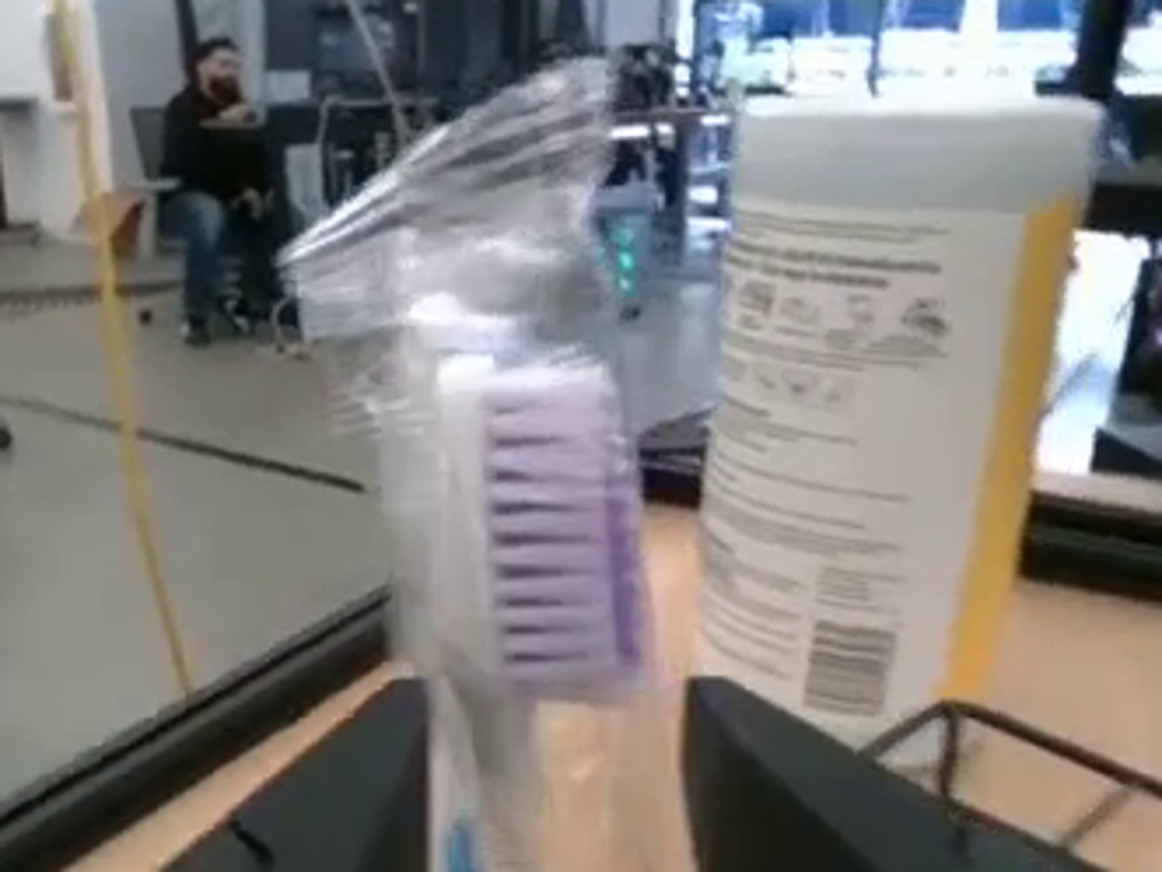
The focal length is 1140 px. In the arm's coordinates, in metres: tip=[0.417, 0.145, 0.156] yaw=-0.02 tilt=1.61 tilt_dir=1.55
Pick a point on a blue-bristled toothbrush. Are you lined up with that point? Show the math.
Blue-bristled toothbrush: at (533, 628)
Spot straight below the gripper: (550, 716)
Offset right in the image ≈ -0.002 m
Offset up in the image ≈ -0.003 m
Image right, in the arm's axes = (cos(yaw), sin(yaw)) = (cos(-0.02), sin(-0.02)) = (1.000, -0.020)
Image up, in the arm's axes = (-sin(yaw), cos(yaw)) = (0.020, 1.000)
Move = offset right × image right + offset up × image up = -0.002 × (1.000, -0.020) + (-0.003) × (0.020, 1.000) = (-0.002, -0.003) m
Goal = tip + move = (0.417, 0.145) + (-0.002, -0.003) = (0.415, 0.142) m
Distance to move = √((-0.002)² + (-0.003)²) = 0.004 m
Lined up (within 0.02 m)? 0.004 < 0.02, so yes
